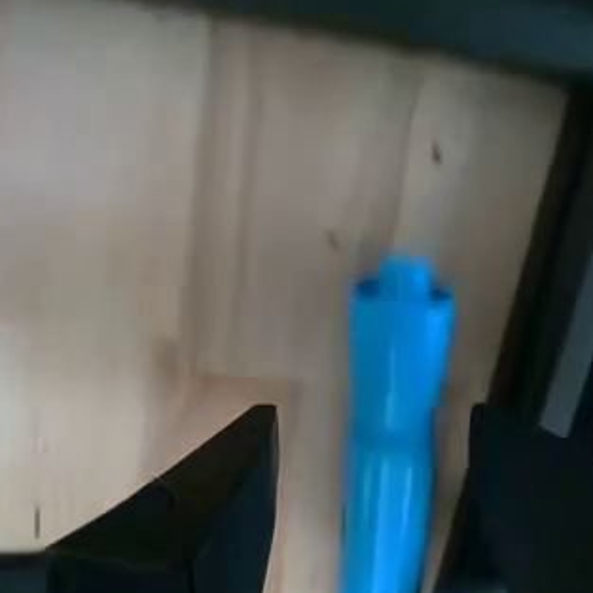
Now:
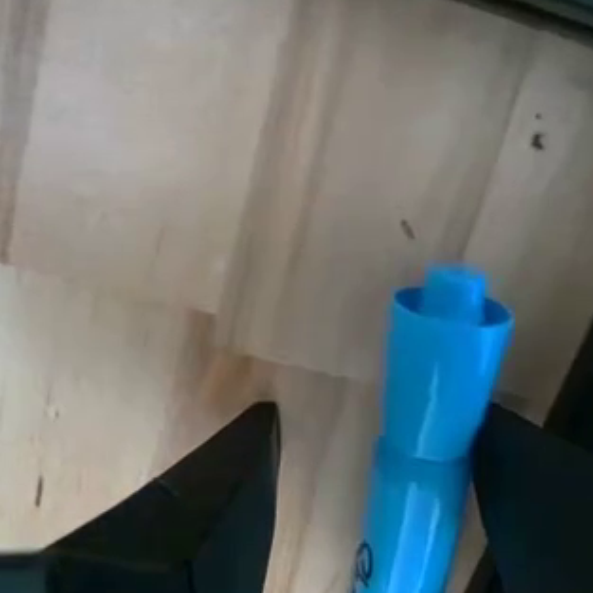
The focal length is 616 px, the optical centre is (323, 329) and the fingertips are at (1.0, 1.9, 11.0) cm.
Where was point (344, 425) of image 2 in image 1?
[306, 421]
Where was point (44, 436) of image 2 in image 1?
[35, 467]
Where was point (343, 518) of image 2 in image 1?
[320, 505]
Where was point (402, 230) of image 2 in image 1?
[328, 243]
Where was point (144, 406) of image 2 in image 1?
[123, 431]
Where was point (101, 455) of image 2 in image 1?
[90, 478]
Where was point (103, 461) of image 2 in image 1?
[92, 483]
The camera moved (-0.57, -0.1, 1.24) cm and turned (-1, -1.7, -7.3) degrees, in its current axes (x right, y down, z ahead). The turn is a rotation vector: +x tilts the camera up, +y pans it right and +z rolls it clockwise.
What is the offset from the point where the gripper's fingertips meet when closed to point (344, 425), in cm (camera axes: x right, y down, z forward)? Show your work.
Match in image 1: (306, 421)
Lens distortion: small
Without the rotation = (306, 421) rotated by (1, 1.7, 7.3) degrees = (313, 408)
Shift in x = 313 - 344 = -31 px
Pixels from centre = 313 - 323 = -10 px
Depth = (focal length × move right - pixels from centre × move ahead) / shift = (616 × (-0.57) - (-10) × 1.24) / (-31) = (-351.12 - (-12.4)) / (-31) = -338.72 / (-31) = 10.9 cm
Right of the camera = (x - centre x) × depth / focal length = (344 - 323) × 10.9 / 616 = 0.4 cm
Down from the camera = (y - centre y) × depth / focal length = (425 - 329) × 10.9 / 616 = 1.7 cm
Offset = (right, down, depth) - fingertips = (0.4, 1.7, 10.9) - (1.0, 1.9, 11.0) = (-0.6, -0.2, -0.1) cm
Between the fingers? yes
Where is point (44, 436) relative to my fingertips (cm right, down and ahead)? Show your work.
Match in image 1: (35, 467)
Lens distortion: small
Without the rotation = (35, 467) rotated by (1, 1.7, 7.3) degrees = (44, 418)
Shift in y = 418 - 436 = -18 px
Pixels from centre = 418 - 329 = 89 px
Depth = (focal length × move down - pixels from centre × move ahead) / shift = (616 × (-0.1) - 89 × 1.24) / (-18) = (-61.6 - 110.36) / (-18) = -171.96 / (-18) = 9.6 cm
Right of the camera = (x - centre x) × depth / focal length = (44 - 323) × 9.6 / 616 = -4.3 cm
Down from the camera = (y - centre y) × depth / focal length = (436 - 329) × 9.6 / 616 = 1.7 cm
Offset = (right, down, depth) - fingertips = (-4.3, 1.7, 9.6) - (1.0, 1.9, 11.0) = (-5.3, -0.2, -1.4) cm
Between the fingers? no
